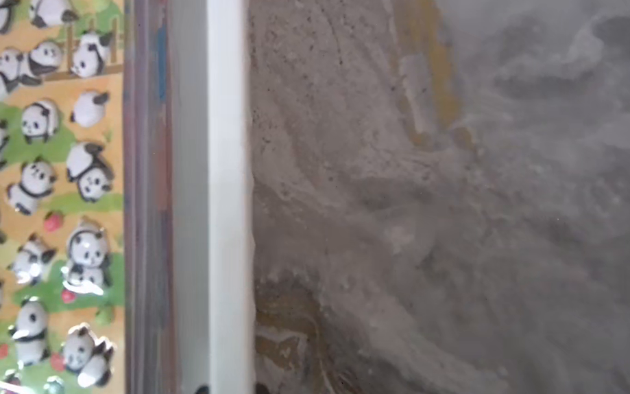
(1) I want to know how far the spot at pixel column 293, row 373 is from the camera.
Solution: 12.7 cm.
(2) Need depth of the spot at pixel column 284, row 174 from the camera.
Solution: 12.9 cm.
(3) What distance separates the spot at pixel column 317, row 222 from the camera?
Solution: 12.6 cm.
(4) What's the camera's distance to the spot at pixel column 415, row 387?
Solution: 12.0 cm.
